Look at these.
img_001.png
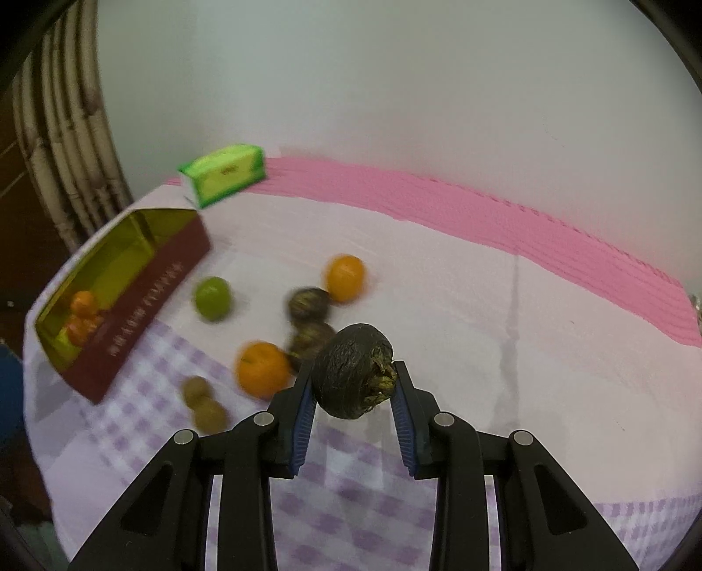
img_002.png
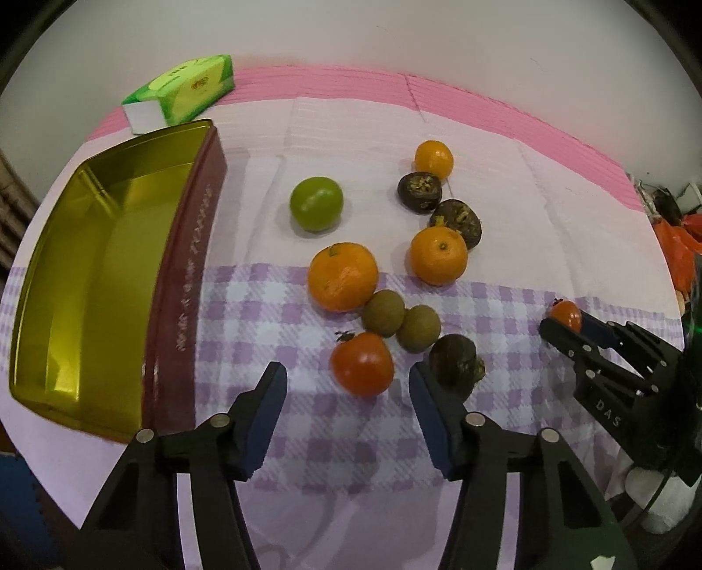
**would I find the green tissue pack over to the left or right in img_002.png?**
left

